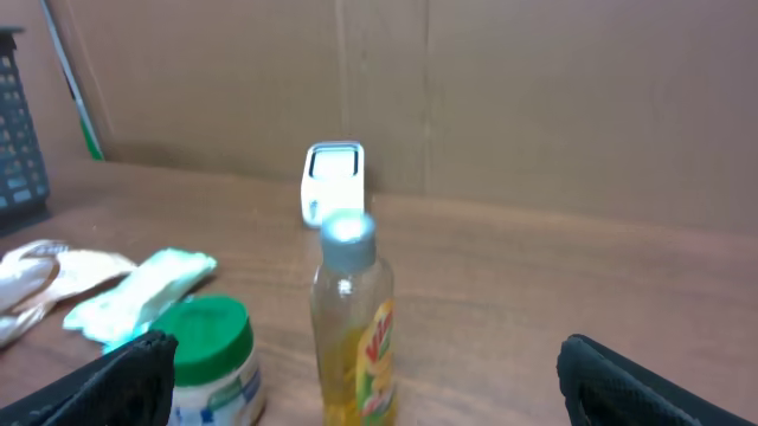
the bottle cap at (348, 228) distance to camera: 208 mm.
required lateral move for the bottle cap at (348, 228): Left.
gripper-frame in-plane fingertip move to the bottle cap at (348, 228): Left by 15 mm, then down by 24 mm.
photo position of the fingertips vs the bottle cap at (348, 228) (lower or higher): Lower.
